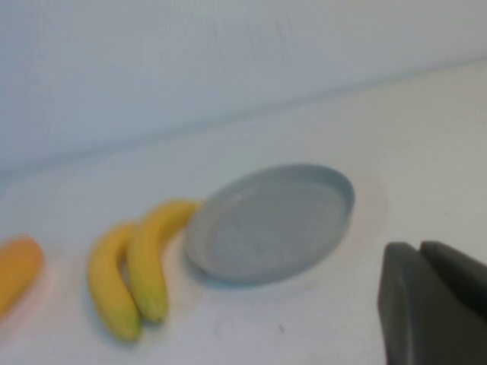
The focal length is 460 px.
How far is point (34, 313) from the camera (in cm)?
40.4
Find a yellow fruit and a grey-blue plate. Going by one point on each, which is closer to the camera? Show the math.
Yellow fruit: at (151, 281), depth ≈ 35.2 cm
Grey-blue plate: at (276, 220), depth ≈ 41.4 cm
Compare the depths: 35.2 < 41.4
Closer to the camera: yellow fruit
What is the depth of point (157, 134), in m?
0.654
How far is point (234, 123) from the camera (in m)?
0.637
